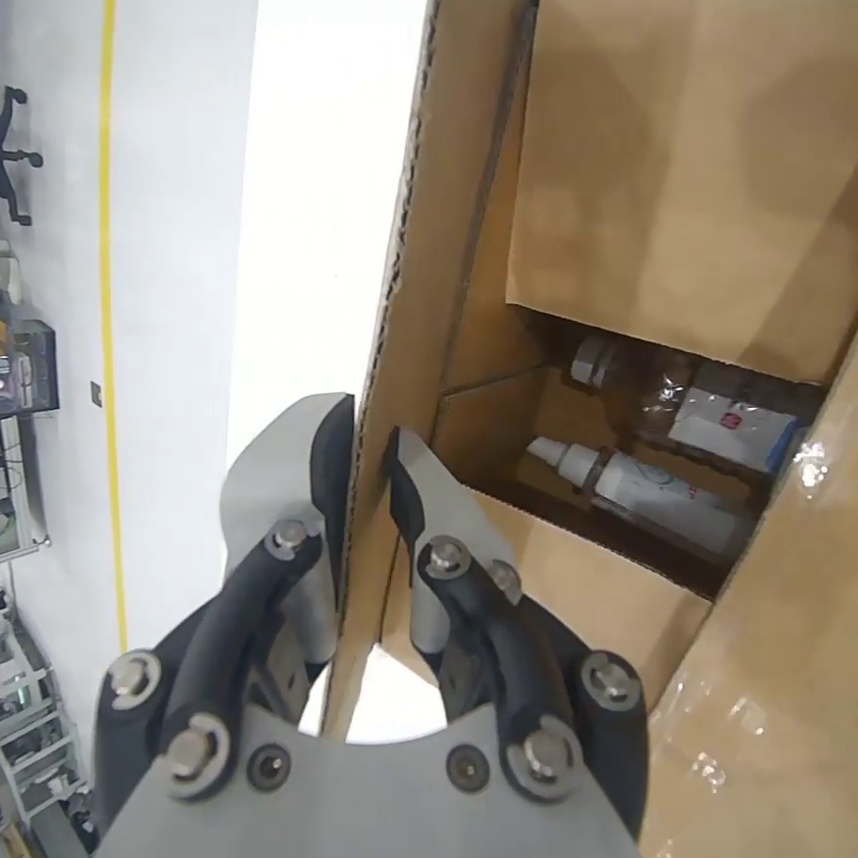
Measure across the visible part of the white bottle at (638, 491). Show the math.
Physical size ~ 3.5 cm
Opposite edges: (625, 519), (650, 466)
Size in pixels = sqrt((650 - 625)**2 + (519 - 466)**2) = 59 px
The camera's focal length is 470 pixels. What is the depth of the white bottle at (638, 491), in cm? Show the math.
Depth = focal length * physical size / size in pixels = 470 * 3.5 / 59 = 27.9 cm
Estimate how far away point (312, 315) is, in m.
0.471
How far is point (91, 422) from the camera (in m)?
2.328
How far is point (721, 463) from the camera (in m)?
0.248
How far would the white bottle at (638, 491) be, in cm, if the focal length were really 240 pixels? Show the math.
Depth = focal length * physical size / size in pixels = 240 * 3.5 / 59 = 14.2 cm
